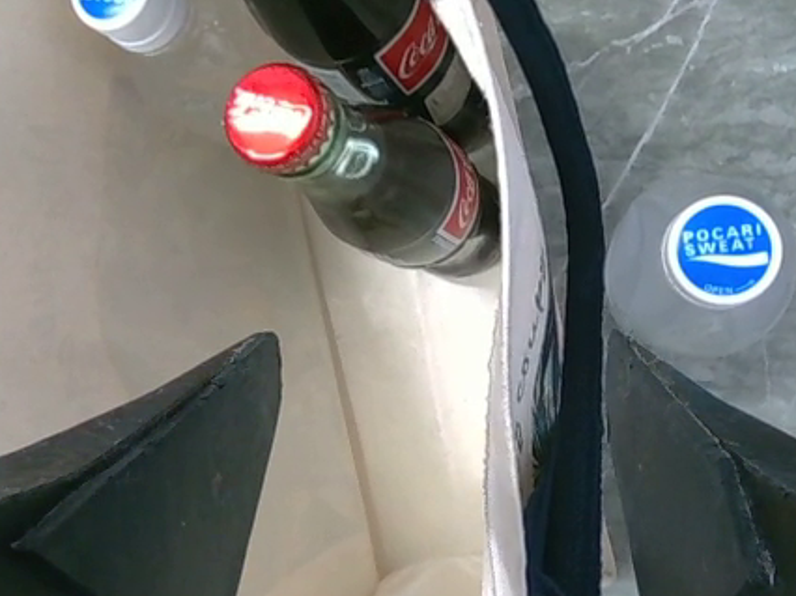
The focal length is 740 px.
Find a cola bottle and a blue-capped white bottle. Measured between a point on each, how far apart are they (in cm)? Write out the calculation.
Cola bottle: pixel (395, 189), depth ≈ 23.9 cm
Blue-capped white bottle: pixel (701, 269), depth ≈ 19.6 cm
Gap across the image ≈ 8.9 cm
Depth gap = 23.9 − 19.6 = 4.3 cm
Distance = √(gap across the image² + depth gap²) = √(8.9² + 4.3²) = 9.9 cm
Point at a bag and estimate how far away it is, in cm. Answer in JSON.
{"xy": [70, 251], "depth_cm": 27.7}
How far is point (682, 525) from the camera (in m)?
0.093
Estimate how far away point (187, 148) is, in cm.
34.5
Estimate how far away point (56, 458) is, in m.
0.084
